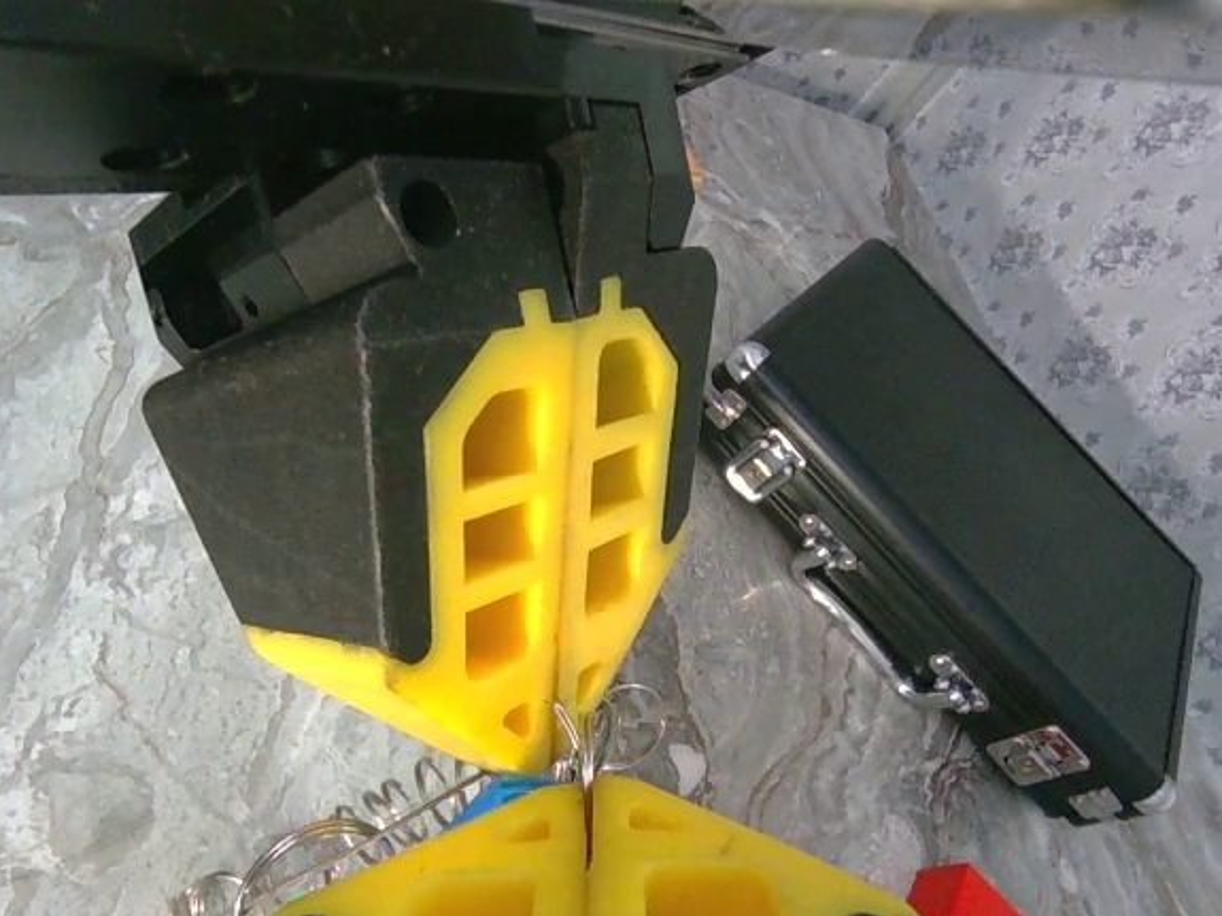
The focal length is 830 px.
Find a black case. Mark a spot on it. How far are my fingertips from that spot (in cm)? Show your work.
Where the fingertips would meet: pixel (588, 825), depth: about 9.3 cm
Black case: pixel (1023, 600), depth: about 40.1 cm
Forward = object depth - fingertip depth = 40.1 - 9.3 = 30.8 cm
Right of the fingertips: about 21.5 cm
Down from the fingertips: about 0.8 cm
Total distance = sqrt(forward^2 + right^2 + down^2) = sqrt(30.8^2 + 21.5^2 + 0.8^2) = 37.6 cm
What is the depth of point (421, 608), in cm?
8.3
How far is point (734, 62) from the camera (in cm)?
12.1
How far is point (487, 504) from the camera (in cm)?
8.6
